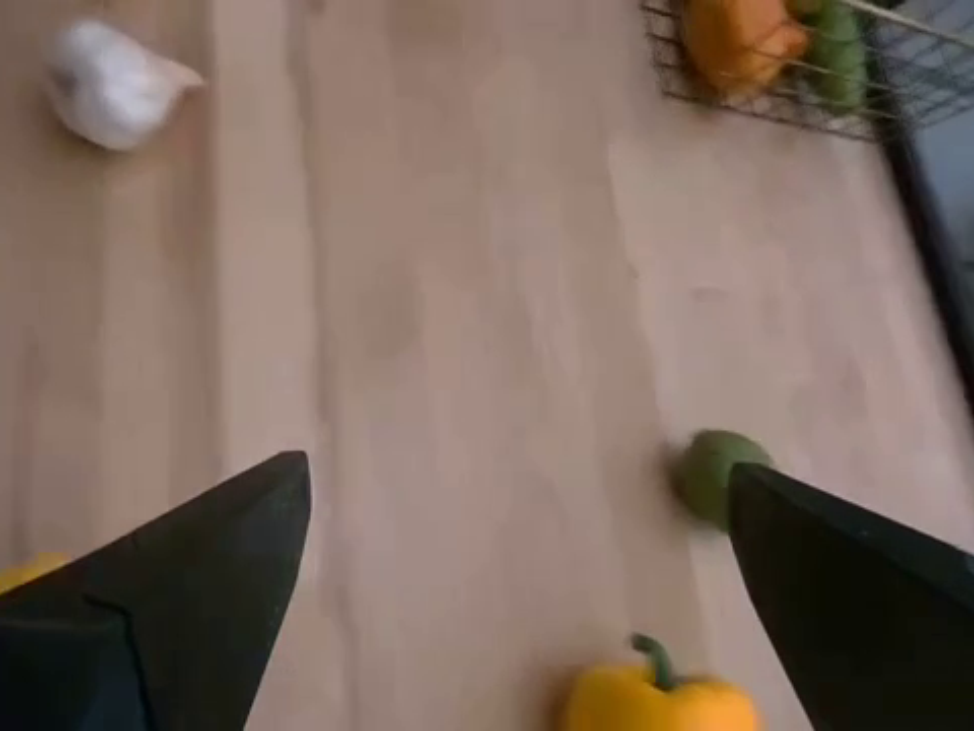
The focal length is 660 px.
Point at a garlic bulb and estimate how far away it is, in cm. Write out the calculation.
Position in the image: (116, 88)
Edges: (87, 139), (138, 44)
Apparent size = sqrt((138 - 87)^2 + (139 - 44)^2) = 108 px
Actual size ≈ 4.4 cm
Depth = focal length * actual size / apparent size = 660 * 4.4 / 108 = 26.9 cm
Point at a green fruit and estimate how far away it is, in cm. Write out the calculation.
Position in the image: (719, 449)
Edges: (692, 511), (742, 434)
Apparent size = sqrt((742 - 692)^2 + (511 - 434)^2) = 92 px
Actual size ≈ 4.8 cm
Depth = focal length * actual size / apparent size = 660 * 4.8 / 92 = 34.4 cm
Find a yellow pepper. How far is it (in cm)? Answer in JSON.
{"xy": [630, 697], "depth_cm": 26.4}
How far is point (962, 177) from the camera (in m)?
2.353
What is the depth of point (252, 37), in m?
0.335
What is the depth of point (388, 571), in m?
0.286
